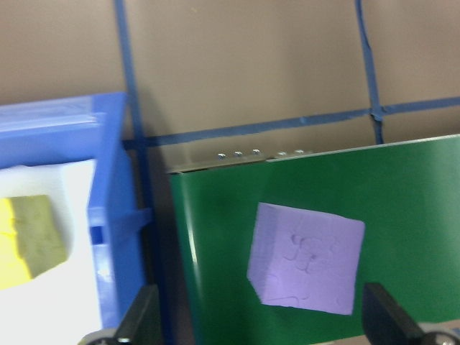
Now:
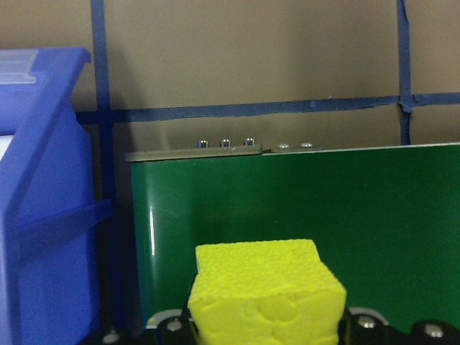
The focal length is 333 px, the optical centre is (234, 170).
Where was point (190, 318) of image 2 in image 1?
on the gripper
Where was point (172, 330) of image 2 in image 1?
on the gripper
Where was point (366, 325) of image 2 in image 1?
on the gripper
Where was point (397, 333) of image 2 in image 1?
on the gripper
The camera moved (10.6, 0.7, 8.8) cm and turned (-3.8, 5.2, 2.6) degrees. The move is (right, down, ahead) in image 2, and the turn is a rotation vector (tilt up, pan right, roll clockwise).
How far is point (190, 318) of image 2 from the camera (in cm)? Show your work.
In image 1: it moves with the camera, so can't triangulate
Depth by eye ≈ 11.9 cm
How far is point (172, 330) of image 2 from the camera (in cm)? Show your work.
In image 1: it moves with the camera, so can't triangulate
Depth by eye ≈ 10.9 cm
